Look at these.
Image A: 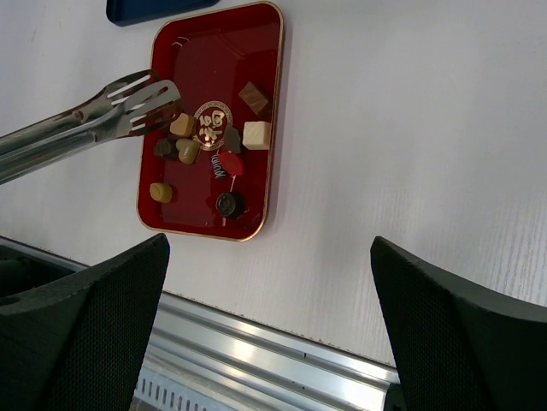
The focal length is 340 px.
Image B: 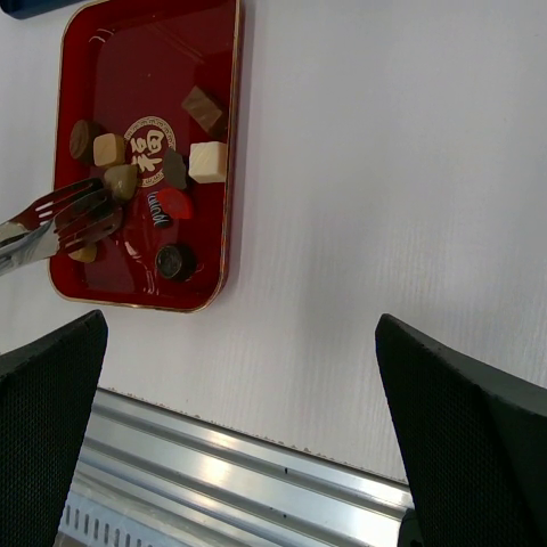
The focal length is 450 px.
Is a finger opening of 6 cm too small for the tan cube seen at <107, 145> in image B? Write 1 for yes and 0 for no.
0
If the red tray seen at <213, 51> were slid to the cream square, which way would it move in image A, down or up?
Down.
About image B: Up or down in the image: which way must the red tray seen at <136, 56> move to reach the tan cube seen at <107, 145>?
Down.
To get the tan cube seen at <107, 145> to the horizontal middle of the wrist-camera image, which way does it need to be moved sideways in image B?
Right.
